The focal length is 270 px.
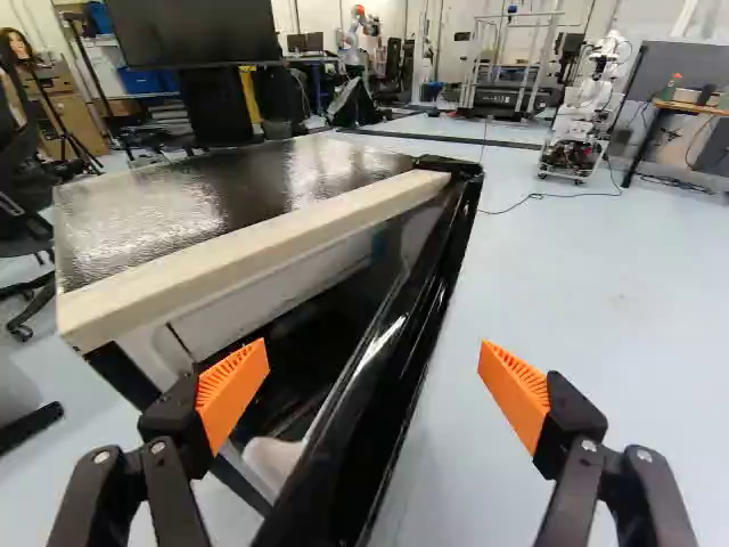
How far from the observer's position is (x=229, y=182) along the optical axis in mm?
367

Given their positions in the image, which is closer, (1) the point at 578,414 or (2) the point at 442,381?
(1) the point at 578,414

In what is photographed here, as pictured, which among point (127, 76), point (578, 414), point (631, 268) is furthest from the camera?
point (127, 76)

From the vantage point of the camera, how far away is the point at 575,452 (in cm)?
10.1

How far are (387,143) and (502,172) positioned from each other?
6.112 ft

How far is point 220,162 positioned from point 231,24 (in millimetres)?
3387

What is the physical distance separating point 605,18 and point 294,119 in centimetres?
703.4

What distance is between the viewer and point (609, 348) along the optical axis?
45.10 inches

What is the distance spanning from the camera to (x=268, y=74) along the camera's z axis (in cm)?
349.4

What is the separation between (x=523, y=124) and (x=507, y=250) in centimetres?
459.1

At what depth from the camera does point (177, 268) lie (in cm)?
21.1

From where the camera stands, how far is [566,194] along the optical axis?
2.526 metres

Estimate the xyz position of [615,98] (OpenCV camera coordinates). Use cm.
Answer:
(216.9, -169.3, 239.4)

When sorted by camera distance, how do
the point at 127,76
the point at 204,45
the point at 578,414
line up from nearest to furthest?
the point at 578,414
the point at 204,45
the point at 127,76

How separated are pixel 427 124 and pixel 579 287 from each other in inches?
191.50

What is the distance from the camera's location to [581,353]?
1123 mm

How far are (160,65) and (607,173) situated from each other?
4759 mm

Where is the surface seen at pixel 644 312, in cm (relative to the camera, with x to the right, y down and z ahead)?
(131.9, 13.6, 131.7)

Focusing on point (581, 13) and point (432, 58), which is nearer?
point (581, 13)

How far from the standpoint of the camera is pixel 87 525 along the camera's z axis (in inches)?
2.92

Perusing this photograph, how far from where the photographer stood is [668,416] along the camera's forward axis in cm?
91.2

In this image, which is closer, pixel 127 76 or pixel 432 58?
pixel 127 76

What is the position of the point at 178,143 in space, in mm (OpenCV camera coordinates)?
(-2411, -1730, 3262)
